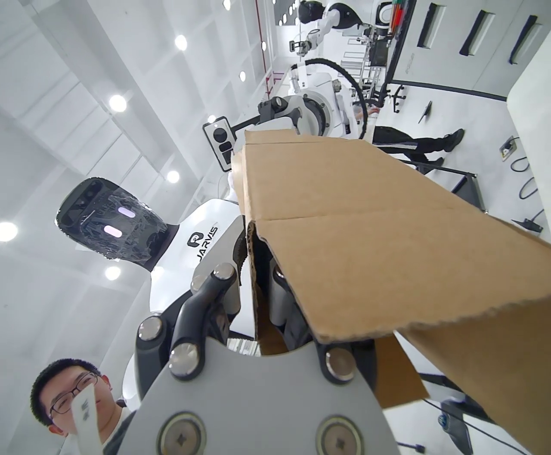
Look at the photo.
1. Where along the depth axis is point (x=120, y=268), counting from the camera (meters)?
Point (x=120, y=268) sits about 4.207 m away.
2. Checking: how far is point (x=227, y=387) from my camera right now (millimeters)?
Its depth is about 53 mm.
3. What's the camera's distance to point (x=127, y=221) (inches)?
Maybe 17.9 in.
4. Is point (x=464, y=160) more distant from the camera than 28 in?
yep
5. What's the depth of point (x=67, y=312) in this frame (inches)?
Around 136.6 in.
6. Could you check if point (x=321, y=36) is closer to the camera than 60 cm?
nope
